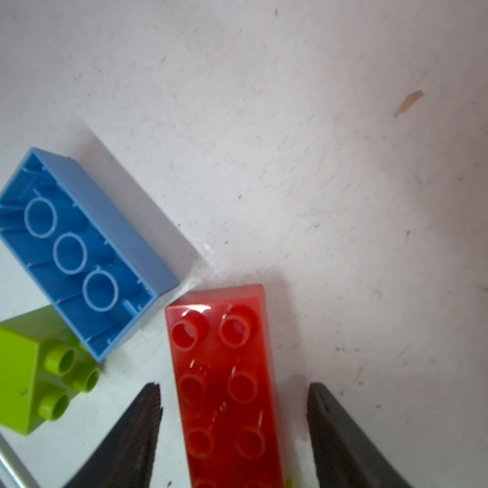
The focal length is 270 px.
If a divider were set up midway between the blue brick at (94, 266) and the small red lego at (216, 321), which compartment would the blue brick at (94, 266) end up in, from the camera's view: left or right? left
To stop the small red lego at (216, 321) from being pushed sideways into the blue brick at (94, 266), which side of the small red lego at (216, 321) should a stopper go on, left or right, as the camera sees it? left
